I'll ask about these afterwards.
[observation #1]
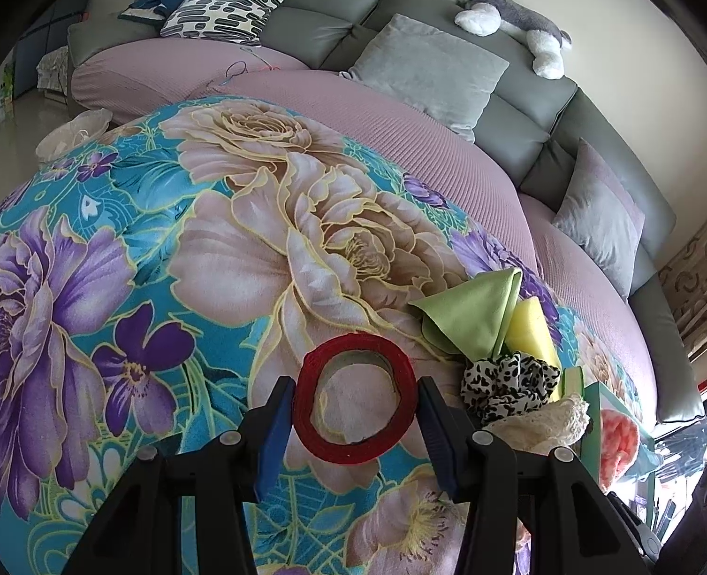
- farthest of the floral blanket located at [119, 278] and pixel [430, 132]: pixel [430, 132]
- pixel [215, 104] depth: 29cm
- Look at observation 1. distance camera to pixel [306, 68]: 77cm
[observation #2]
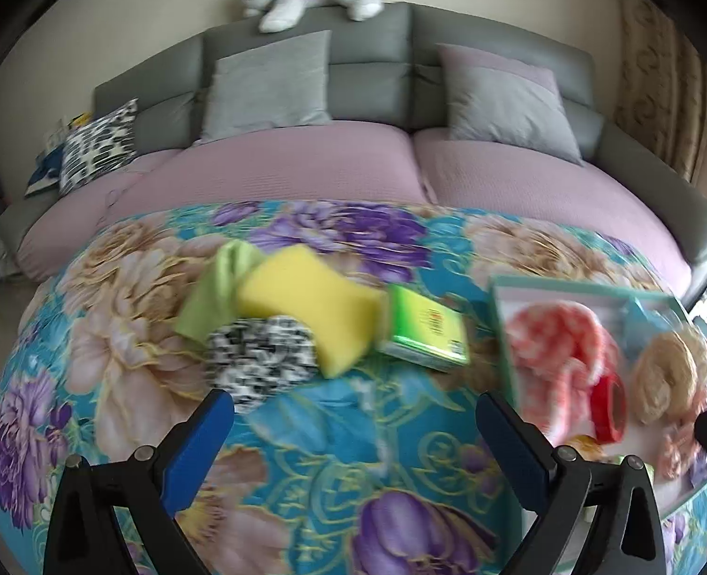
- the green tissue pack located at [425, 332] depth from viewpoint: 18cm
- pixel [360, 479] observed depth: 15cm
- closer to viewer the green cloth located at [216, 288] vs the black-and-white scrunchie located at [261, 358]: the black-and-white scrunchie
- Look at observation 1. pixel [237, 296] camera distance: 17cm
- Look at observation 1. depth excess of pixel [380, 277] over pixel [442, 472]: 15cm
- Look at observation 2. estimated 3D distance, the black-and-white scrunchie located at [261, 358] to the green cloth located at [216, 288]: 8cm
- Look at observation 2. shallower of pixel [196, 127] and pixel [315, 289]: pixel [315, 289]
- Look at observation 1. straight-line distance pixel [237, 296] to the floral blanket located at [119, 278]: 8cm
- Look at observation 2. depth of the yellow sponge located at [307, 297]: 20cm
